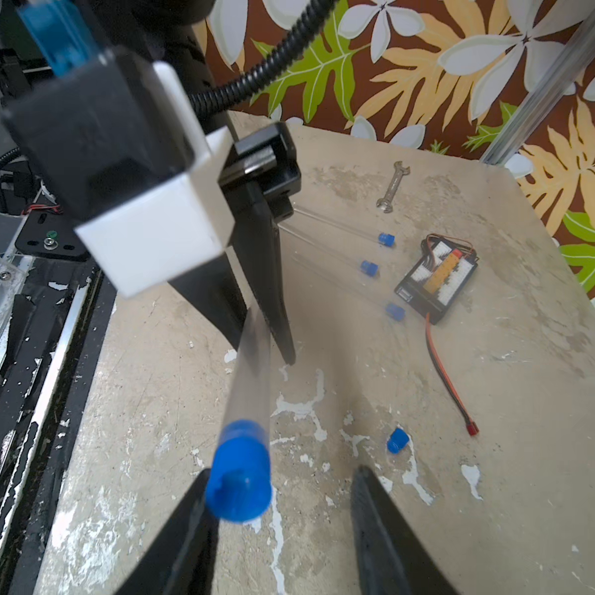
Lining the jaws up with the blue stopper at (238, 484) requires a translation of 1.2 cm to the left and 1.3 cm up.
